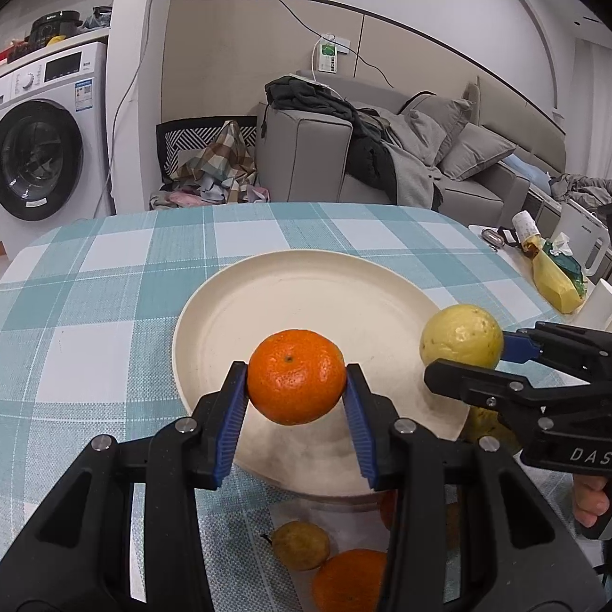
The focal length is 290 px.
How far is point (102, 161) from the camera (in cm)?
79.2
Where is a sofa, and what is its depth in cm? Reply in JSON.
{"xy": [306, 157], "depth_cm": 81.5}
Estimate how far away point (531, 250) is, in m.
0.56
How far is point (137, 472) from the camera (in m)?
0.06
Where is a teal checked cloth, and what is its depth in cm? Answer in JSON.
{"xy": [92, 306], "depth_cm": 20.2}
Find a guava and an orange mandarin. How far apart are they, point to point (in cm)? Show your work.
Guava: at (461, 335), depth: about 12.6 cm
Orange mandarin: at (296, 377), depth: about 10.2 cm
Difference across the image: about 8.3 cm
Depth difference = 12.6 - 10.2 = 2.4 cm
Distance = sqrt(difference across the image^2 + depth difference^2) = sqrt(8.3^2 + 2.4^2) = 8.6 cm
